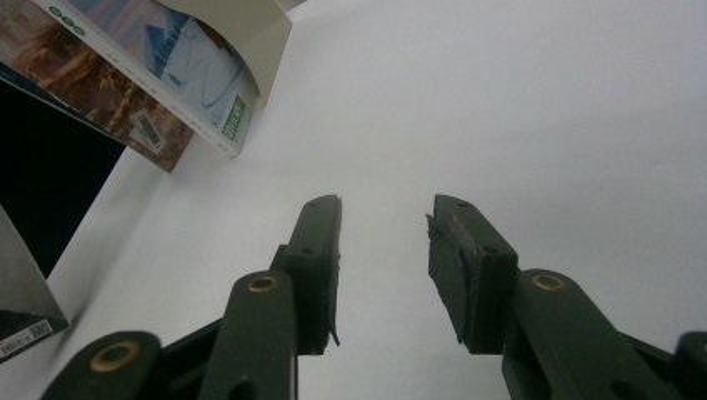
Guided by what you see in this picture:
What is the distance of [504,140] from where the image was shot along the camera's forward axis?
0.615 ft

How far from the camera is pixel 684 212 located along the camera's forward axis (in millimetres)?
131

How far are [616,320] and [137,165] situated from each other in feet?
1.753

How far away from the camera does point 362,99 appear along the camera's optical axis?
274 mm

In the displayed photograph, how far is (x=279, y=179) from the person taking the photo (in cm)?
28.4

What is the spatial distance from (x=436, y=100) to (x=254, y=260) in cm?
16.3

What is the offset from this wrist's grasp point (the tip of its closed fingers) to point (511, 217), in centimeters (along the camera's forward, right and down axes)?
(5.4, 6.4, 0.1)

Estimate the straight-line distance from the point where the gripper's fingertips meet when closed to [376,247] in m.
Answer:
0.090

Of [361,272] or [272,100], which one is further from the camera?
[272,100]

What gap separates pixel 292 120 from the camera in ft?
1.034

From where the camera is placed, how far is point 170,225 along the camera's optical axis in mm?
350

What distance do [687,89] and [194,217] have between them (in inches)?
13.52

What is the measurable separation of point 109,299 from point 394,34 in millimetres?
360

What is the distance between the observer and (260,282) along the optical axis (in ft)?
0.234

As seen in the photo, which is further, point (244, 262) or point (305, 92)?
point (305, 92)

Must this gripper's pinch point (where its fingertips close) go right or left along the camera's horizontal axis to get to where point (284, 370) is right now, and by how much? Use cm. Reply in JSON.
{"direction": "left", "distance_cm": 1.8}

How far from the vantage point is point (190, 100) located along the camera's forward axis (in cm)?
29.8

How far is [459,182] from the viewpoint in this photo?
191 millimetres

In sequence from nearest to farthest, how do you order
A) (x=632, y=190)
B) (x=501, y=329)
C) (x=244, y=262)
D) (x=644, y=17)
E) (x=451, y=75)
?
1. (x=501, y=329)
2. (x=632, y=190)
3. (x=644, y=17)
4. (x=451, y=75)
5. (x=244, y=262)

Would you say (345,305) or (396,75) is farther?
(396,75)

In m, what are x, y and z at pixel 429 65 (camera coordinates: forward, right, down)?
(0.249, 0.053, -0.093)

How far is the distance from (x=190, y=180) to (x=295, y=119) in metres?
0.142

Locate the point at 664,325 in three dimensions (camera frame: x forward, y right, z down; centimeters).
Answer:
(11.9, 10.3, 4.2)

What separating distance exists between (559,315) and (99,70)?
1.342 ft

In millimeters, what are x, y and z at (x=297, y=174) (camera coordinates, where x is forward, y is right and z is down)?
(274, -42, -19)

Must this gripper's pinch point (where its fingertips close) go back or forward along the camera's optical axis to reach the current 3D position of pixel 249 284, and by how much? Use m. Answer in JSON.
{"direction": "back", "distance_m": 0.043}

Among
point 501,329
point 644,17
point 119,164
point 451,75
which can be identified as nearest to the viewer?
point 501,329
